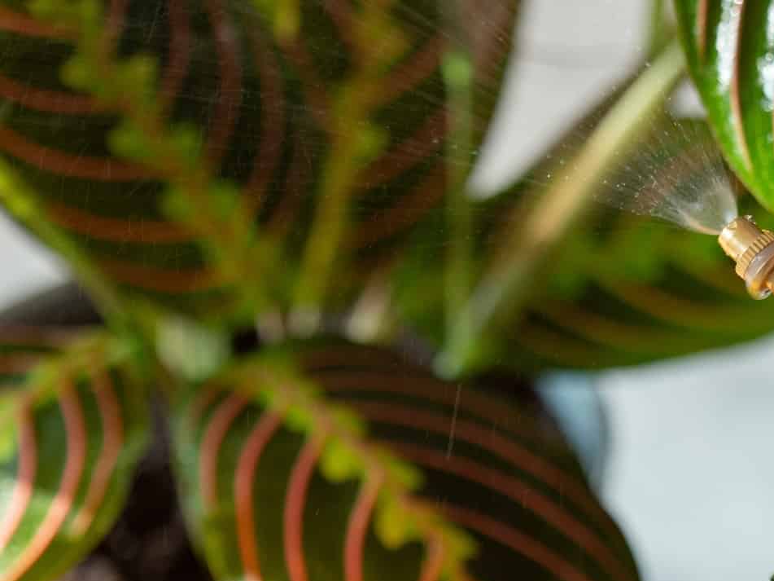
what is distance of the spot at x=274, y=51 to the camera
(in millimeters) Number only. 387
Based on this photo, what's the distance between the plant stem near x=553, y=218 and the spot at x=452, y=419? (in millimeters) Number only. 46
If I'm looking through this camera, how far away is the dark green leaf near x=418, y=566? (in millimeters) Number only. 415
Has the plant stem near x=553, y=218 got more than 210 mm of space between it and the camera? Yes
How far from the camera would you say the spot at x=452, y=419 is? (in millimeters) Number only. 434
